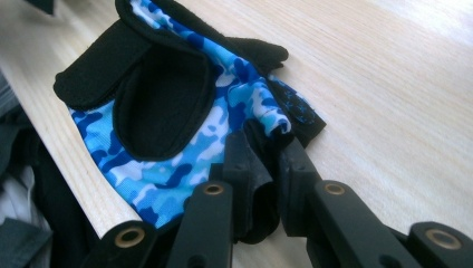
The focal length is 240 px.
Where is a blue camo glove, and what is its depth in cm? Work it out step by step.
Position in the image: (163, 88)
Opposite edges: (85, 144), (263, 42)
Span in pixels = sqrt((263 - 85)**2 + (144 - 42)**2) = 205 px
Real span ~ 8.2 cm
Depth = focal length * real span / span in pixels = 240 * 8.2 / 205 = 9.6 cm
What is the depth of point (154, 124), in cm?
9.4
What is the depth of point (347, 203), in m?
0.062
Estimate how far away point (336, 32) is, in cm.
13.3
